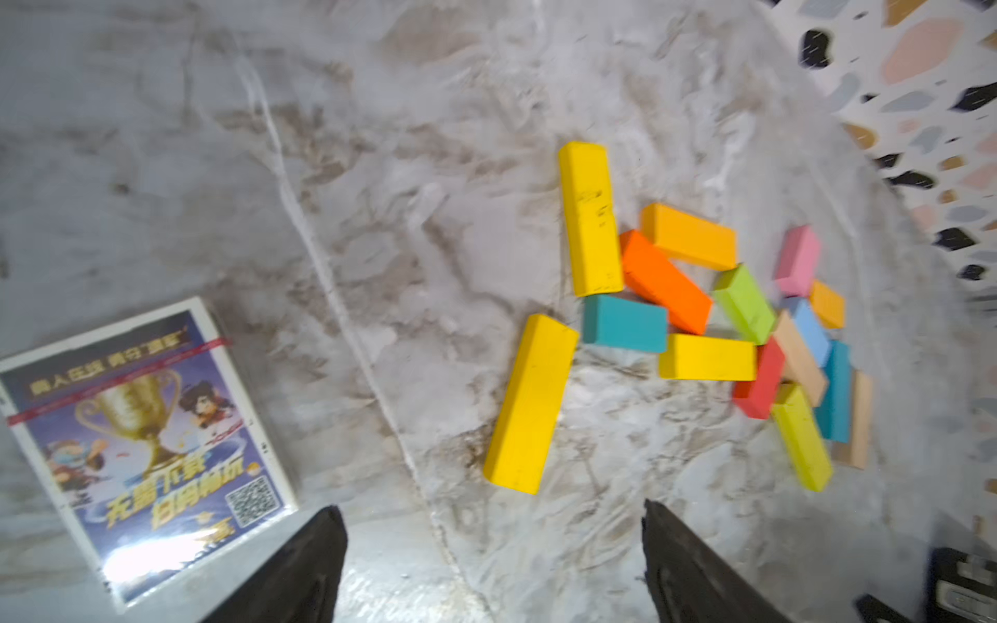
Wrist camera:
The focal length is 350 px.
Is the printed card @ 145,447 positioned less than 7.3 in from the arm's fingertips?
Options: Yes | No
Yes
